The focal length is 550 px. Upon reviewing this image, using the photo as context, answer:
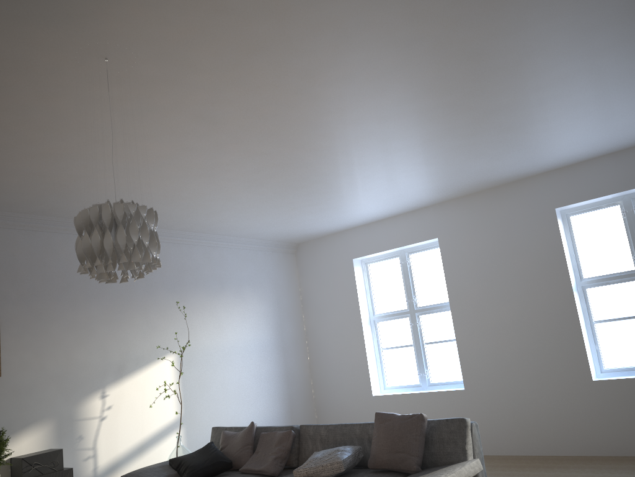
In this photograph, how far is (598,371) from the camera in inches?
213

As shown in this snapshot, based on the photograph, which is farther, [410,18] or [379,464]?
[379,464]

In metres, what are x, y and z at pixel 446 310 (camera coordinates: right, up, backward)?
(1.52, -0.75, -6.46)

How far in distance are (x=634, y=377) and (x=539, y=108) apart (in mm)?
2797

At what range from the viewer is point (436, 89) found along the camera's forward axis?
339cm

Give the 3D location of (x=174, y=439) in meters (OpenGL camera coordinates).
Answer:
(-1.43, -1.92, -5.49)

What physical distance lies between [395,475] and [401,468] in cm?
7

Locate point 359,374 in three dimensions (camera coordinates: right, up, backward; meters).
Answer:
(0.52, -1.59, -6.87)

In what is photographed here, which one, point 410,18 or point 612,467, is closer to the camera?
point 410,18

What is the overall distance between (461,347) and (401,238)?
4.77 ft

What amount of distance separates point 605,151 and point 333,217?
2839 millimetres

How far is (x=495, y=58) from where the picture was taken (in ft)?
10.2

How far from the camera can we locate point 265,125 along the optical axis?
3.59m

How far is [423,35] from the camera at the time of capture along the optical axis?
2771mm

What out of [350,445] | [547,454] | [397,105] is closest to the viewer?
[397,105]

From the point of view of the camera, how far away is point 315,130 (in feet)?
12.4

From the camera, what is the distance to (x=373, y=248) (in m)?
6.88

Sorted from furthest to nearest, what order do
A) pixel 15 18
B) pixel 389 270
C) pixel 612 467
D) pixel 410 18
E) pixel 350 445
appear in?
pixel 389 270 > pixel 612 467 > pixel 350 445 > pixel 410 18 > pixel 15 18

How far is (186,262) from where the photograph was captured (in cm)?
611

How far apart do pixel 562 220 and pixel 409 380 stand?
2.58m

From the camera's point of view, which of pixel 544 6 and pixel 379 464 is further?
pixel 379 464

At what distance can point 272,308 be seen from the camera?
23.1ft

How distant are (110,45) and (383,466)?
10.0 ft
